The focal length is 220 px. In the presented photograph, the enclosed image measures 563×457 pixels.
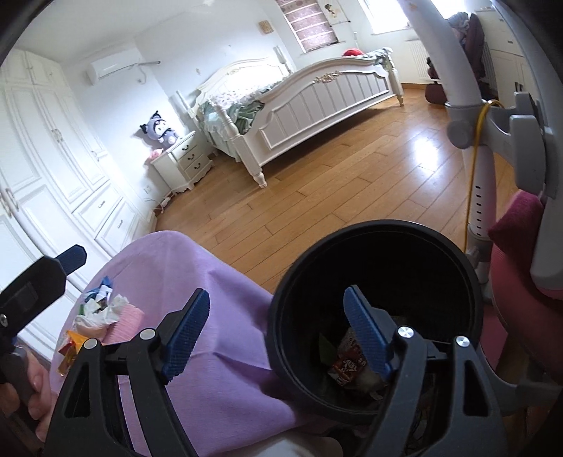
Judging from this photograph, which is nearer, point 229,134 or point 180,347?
point 180,347

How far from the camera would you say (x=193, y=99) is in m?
2.660

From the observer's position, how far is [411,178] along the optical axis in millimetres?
964

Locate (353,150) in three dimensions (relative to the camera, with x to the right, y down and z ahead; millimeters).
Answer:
(563, -613, 1427)

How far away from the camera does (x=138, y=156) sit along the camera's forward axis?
7.214ft

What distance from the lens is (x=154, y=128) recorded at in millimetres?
2213

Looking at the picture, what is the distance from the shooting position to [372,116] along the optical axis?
5.894ft

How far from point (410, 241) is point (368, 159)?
1190 millimetres

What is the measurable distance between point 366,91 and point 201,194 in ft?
6.452

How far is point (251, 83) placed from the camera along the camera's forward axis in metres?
2.811

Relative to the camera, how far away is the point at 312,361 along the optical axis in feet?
1.014

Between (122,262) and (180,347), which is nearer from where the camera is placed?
(180,347)

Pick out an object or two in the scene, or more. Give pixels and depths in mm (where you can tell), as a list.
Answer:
- black round bin [387,227]: 290 mm
- red milk carton [348,366]
- purple-covered table [218,352]: 151 mm

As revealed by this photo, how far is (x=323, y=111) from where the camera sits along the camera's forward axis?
1526 millimetres

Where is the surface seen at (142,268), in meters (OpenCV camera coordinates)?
(-0.218, 0.055, 0.302)

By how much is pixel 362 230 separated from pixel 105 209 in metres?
1.752

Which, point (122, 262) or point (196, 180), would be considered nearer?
point (122, 262)

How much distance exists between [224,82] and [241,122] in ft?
7.060
